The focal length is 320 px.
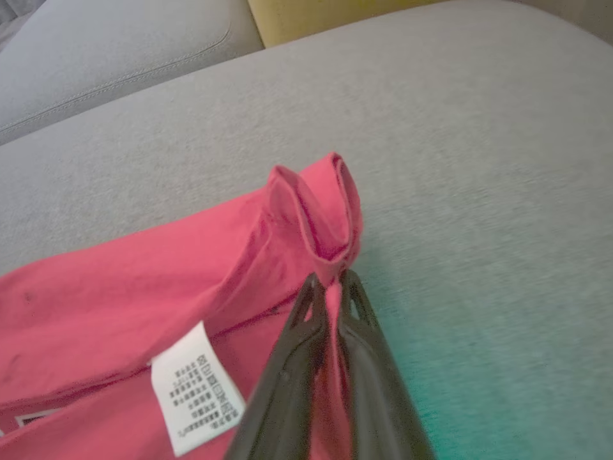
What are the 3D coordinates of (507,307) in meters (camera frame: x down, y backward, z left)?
(0.033, -0.127, -0.087)

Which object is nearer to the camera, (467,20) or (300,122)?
(300,122)

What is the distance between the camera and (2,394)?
5.24 inches

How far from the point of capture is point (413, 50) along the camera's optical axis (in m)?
0.267

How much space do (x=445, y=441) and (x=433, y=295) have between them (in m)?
0.058

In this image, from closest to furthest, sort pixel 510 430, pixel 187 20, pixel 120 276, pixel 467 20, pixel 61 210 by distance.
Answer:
pixel 510 430, pixel 120 276, pixel 61 210, pixel 467 20, pixel 187 20

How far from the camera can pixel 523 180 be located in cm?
16.3

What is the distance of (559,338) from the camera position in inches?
4.54

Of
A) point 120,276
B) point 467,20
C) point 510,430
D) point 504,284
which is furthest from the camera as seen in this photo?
point 467,20

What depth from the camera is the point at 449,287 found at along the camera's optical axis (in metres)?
0.138

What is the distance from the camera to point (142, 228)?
0.198 m

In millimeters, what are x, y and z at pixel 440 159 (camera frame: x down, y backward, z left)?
(-41, -183, -79)

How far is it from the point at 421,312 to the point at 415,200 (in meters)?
0.064

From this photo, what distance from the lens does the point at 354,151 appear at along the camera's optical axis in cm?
20.0

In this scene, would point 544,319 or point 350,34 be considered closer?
point 544,319

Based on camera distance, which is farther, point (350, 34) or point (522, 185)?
point (350, 34)

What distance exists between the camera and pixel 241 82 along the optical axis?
0.956ft

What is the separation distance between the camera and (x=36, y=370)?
0.136 metres

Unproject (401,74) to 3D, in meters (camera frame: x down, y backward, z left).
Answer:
(-0.119, -0.245, -0.073)

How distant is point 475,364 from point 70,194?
0.277 metres

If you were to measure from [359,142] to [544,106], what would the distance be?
4.74 inches

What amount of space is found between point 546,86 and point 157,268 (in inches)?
10.42

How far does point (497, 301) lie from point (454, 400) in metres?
0.047
